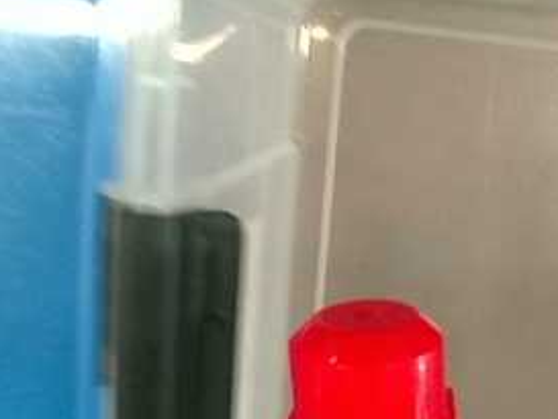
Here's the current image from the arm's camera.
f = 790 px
Of point [123, 207] and point [467, 395], which is a longer way from the camera?
point [467, 395]
what depth is point [485, 80] at
I need it in millimeters.
358 mm
What is the Euclidean distance between point [121, 266] and point [125, 146], in millimeters?
31 mm
